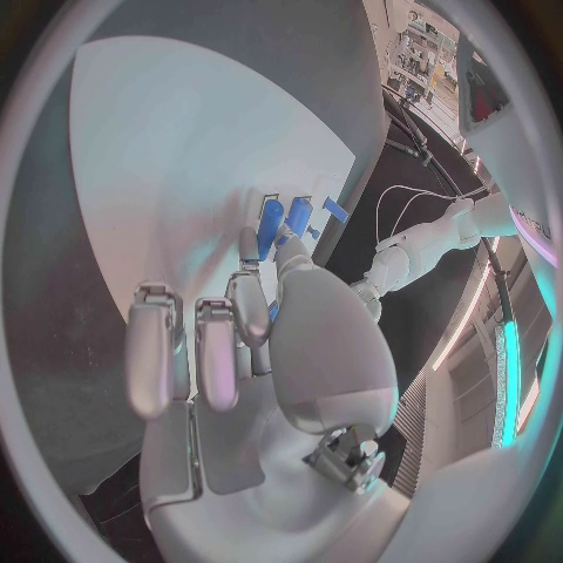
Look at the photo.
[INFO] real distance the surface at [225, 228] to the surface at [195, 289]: 5.0 cm
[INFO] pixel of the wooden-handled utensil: no wooden-handled utensil visible
